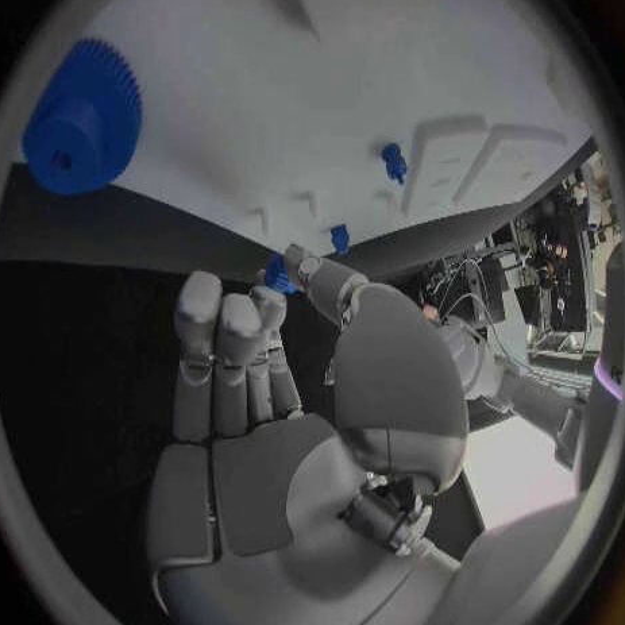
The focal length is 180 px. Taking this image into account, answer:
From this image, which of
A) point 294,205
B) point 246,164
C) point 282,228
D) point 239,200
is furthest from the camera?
point 282,228

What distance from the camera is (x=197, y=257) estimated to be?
0.184 metres

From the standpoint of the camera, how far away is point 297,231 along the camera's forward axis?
18.4 centimetres

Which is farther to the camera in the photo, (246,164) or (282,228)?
(282,228)

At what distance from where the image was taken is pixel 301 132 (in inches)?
3.06

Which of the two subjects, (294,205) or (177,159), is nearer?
(177,159)

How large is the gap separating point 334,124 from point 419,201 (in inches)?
4.96

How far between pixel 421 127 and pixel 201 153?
0.126 m

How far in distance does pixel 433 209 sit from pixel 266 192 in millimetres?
191

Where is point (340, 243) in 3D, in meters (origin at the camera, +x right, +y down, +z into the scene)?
(0.031, -0.060, 0.191)

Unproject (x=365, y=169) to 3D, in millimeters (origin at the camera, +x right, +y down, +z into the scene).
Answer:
(39, -82, 113)

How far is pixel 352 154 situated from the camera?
0.323 ft

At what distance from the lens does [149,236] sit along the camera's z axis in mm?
115

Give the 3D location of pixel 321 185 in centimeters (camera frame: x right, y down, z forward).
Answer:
(0.8, -7.6, 12.3)

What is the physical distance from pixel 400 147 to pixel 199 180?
0.422 feet

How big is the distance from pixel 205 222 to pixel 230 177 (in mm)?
58

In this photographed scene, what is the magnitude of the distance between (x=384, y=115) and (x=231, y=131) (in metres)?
0.079

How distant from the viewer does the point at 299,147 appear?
0.087m

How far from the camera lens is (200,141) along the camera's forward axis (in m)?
0.063

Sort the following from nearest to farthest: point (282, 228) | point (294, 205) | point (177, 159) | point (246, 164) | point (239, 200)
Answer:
point (177, 159)
point (246, 164)
point (239, 200)
point (294, 205)
point (282, 228)

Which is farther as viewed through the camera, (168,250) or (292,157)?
(168,250)

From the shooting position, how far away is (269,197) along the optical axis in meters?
0.122

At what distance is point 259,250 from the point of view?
0.722 ft
